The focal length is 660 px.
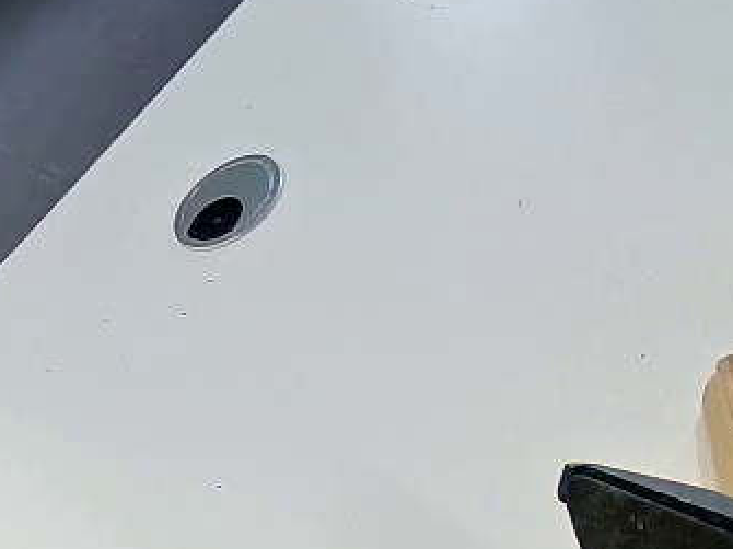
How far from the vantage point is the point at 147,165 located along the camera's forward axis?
0.376 meters

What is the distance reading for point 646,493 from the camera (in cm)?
8.0

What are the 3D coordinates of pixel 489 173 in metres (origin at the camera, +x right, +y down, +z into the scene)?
(0.044, -0.035, 0.270)

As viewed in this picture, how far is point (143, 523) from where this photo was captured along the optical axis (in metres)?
0.218

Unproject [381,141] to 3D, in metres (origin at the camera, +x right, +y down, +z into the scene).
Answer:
(0.005, -0.055, 0.308)

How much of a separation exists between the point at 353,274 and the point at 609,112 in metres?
0.103

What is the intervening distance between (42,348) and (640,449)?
10.31 inches

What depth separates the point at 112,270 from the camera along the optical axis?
0.327 metres

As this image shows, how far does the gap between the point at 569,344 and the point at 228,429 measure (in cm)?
11.7

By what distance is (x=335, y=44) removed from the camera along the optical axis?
14.71 inches

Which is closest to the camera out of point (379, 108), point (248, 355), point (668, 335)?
point (668, 335)

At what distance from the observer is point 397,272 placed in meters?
0.254

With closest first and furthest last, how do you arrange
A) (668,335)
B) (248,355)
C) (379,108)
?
1. (668,335)
2. (248,355)
3. (379,108)

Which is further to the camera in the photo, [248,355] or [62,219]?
[62,219]

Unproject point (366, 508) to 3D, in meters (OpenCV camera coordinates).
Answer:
(0.001, 0.070, 0.194)

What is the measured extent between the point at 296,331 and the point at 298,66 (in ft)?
0.578

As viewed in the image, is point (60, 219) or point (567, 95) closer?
point (567, 95)

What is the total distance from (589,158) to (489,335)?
0.248 feet

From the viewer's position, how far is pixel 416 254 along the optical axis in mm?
257

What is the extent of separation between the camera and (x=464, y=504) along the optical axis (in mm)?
185

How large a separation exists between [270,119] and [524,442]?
22.6 centimetres

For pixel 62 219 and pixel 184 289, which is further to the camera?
pixel 62 219

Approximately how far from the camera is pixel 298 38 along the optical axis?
0.394m
